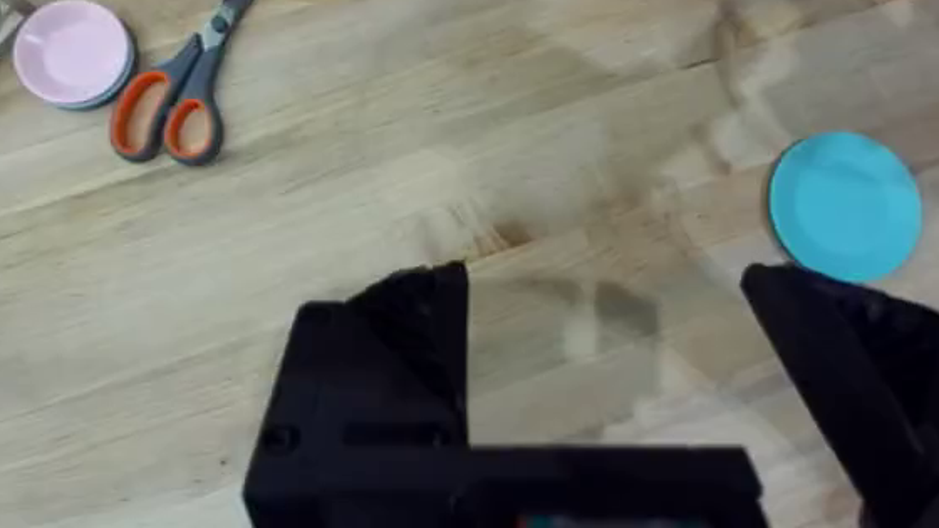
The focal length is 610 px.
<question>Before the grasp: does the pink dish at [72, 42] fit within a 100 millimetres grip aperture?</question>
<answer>yes</answer>
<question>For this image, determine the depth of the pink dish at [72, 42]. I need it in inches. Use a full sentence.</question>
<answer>The depth of the pink dish at [72, 42] is 17.6 inches.</answer>
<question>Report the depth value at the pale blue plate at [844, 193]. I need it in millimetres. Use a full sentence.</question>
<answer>The pale blue plate at [844, 193] appears at a camera distance of 460 millimetres.</answer>
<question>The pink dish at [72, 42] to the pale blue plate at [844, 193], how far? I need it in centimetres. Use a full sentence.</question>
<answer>A string stretched from the pink dish at [72, 42] to the pale blue plate at [844, 193] would measure 58.3 centimetres.</answer>
